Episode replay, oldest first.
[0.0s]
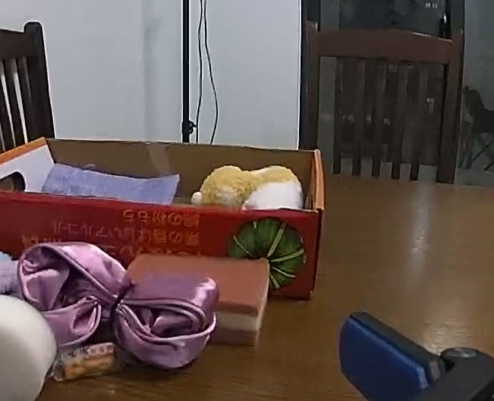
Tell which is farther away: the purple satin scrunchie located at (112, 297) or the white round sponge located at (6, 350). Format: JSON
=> {"value": "purple satin scrunchie"}
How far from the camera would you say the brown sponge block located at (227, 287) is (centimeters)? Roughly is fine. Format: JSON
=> {"value_cm": 37}
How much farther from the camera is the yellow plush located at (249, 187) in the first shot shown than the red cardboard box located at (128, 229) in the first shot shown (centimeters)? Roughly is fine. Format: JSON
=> {"value_cm": 14}
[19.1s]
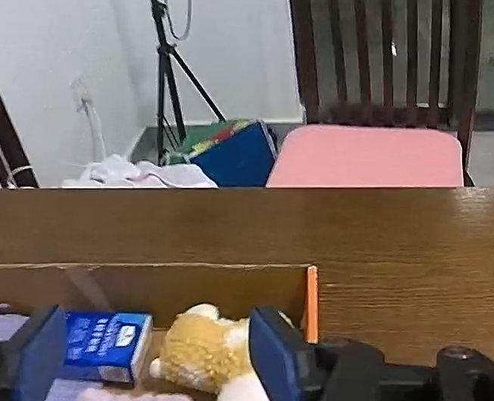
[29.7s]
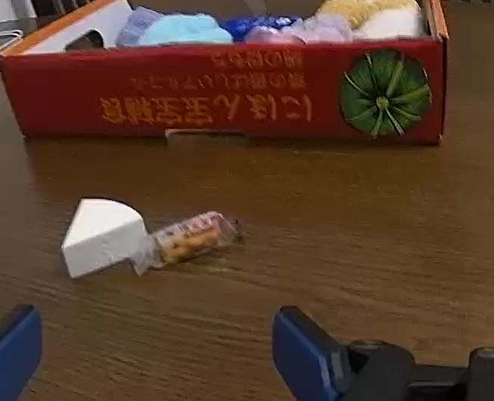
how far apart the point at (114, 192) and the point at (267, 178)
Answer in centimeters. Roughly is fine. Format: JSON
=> {"value_cm": 9}
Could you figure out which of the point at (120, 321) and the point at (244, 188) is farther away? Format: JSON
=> {"value": "point at (244, 188)"}
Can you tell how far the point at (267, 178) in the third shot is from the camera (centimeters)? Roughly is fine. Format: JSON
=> {"value_cm": 34}
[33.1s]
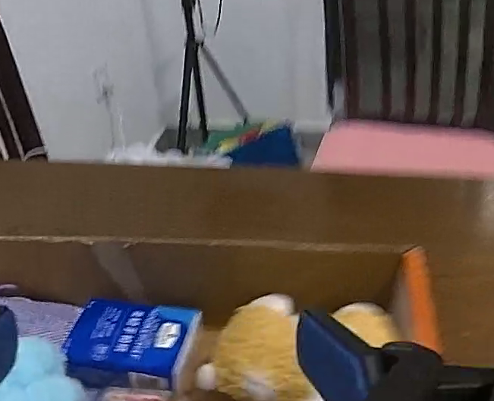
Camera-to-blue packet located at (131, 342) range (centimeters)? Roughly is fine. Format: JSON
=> {"value_cm": 32}
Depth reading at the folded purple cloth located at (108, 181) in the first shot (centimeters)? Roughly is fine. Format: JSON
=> {"value_cm": 61}
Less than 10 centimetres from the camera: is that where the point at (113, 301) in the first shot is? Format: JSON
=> {"value": false}
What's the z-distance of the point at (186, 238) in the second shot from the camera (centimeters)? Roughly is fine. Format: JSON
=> {"value_cm": 55}
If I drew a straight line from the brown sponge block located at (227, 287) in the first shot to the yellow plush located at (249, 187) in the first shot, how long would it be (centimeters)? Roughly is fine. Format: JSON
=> {"value_cm": 20}
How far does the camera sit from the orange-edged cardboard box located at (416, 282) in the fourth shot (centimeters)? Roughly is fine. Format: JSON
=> {"value_cm": 29}
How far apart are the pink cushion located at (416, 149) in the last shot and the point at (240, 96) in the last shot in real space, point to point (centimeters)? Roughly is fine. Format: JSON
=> {"value_cm": 101}
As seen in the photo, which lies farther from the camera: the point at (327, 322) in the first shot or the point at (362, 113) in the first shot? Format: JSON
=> {"value": "point at (362, 113) in the first shot"}
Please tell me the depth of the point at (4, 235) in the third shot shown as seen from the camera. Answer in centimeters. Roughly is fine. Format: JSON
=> {"value_cm": 32}
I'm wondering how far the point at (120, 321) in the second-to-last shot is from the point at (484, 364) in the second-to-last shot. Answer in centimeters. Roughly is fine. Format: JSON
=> {"value_cm": 19}
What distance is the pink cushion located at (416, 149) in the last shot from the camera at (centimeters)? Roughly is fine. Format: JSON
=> {"value_cm": 100}
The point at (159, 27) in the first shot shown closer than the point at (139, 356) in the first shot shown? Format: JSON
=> {"value": false}
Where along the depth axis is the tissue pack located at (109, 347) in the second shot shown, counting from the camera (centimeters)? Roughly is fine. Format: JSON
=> {"value_cm": 40}
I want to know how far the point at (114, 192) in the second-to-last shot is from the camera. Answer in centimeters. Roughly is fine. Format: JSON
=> {"value_cm": 34}
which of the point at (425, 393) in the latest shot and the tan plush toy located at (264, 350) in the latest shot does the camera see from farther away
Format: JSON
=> {"value": "tan plush toy located at (264, 350) in the latest shot"}
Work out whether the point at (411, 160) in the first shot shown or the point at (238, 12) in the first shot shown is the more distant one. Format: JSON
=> {"value": "point at (238, 12) in the first shot shown"}
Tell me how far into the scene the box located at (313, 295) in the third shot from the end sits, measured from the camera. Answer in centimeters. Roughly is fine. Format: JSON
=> {"value_cm": 37}
